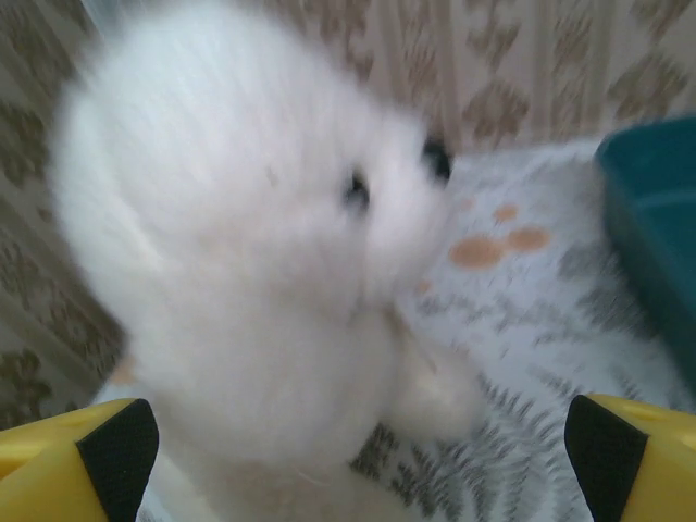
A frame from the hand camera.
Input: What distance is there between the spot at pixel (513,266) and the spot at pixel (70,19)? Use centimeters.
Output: Around 44.9 centimeters.
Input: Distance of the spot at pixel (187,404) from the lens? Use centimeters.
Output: 11.3 centimeters, roughly.
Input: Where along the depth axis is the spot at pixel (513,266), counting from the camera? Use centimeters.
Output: 30.9 centimeters or so.
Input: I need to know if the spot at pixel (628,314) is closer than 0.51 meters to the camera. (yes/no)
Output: Yes.
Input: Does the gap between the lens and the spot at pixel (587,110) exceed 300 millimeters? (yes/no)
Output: Yes.
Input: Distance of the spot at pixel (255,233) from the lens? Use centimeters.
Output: Roughly 10.4 centimeters.
